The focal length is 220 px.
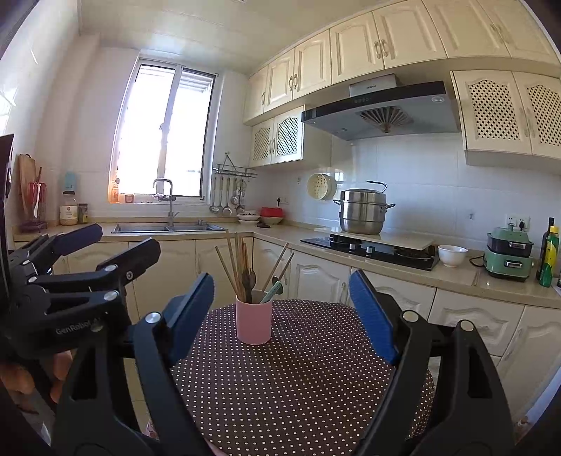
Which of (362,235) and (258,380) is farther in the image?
(362,235)

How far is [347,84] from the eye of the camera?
110.1 centimetres

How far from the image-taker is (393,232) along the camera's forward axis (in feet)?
4.227

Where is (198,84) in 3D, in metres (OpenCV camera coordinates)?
(-0.832, -1.330, 1.769)

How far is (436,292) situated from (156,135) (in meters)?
2.179

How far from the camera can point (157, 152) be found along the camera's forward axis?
63.52 inches

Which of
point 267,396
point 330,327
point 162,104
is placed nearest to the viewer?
point 267,396

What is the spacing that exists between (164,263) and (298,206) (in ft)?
4.218

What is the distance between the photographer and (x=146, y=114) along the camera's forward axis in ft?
4.928

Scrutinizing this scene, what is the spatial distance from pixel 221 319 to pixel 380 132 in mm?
1403

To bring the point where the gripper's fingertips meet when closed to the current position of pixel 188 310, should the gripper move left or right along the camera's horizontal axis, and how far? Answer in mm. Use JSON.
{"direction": "left", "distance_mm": 39}

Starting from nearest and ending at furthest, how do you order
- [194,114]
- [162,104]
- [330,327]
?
[330,327], [162,104], [194,114]

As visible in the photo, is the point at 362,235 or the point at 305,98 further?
the point at 305,98

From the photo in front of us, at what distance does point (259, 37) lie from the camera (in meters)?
1.306

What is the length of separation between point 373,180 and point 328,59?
901 mm

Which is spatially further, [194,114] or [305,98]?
[194,114]

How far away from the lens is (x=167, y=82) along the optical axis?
1559mm

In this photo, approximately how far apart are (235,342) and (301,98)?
1.504 meters

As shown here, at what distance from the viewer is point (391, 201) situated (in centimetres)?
130.9

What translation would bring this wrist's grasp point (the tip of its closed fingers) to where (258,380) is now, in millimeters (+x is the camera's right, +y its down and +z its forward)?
(-43, 258, 177)

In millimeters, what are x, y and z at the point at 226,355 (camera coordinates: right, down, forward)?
(-113, 286, 369)

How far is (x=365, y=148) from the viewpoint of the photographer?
145.0cm

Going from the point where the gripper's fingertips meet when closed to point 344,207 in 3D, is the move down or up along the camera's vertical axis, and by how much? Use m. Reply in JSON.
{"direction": "up", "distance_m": 0.088}

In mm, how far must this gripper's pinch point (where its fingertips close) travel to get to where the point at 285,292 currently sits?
1220

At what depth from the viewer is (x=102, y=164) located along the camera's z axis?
4.048 feet

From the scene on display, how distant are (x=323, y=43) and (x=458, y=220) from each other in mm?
1459

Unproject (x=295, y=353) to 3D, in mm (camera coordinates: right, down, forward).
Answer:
(29, 294, 396)
